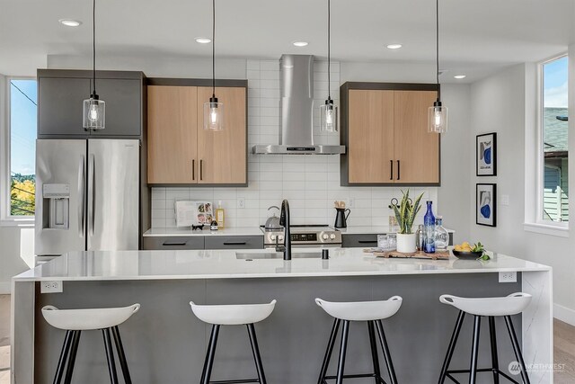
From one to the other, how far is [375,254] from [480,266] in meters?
0.64

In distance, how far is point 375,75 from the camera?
538 centimetres

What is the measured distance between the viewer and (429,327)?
294 centimetres

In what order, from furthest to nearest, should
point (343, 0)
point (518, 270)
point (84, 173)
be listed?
point (84, 173), point (343, 0), point (518, 270)

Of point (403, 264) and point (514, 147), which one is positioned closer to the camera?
point (403, 264)

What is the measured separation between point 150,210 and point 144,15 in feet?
6.61

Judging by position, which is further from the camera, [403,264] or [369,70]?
[369,70]

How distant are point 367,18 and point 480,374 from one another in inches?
107

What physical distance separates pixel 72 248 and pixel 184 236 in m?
1.00

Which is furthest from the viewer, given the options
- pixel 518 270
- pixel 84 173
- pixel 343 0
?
pixel 84 173

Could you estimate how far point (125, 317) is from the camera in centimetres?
237

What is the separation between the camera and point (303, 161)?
529 cm

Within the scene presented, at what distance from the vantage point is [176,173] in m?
4.85

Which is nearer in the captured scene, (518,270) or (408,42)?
(518,270)

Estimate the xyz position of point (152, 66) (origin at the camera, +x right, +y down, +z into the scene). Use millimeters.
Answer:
(-1396, -1298, 5086)

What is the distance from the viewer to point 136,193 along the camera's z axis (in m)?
4.52

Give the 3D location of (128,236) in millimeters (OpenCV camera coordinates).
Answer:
(-1458, 411, 4504)

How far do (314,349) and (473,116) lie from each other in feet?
14.7

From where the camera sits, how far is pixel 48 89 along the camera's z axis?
456cm

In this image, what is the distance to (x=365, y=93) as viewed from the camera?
5.06 metres

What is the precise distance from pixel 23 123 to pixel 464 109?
5513 millimetres

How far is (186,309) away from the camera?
278 centimetres

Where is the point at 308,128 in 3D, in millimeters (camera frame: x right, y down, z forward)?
(216, -651, 5031)
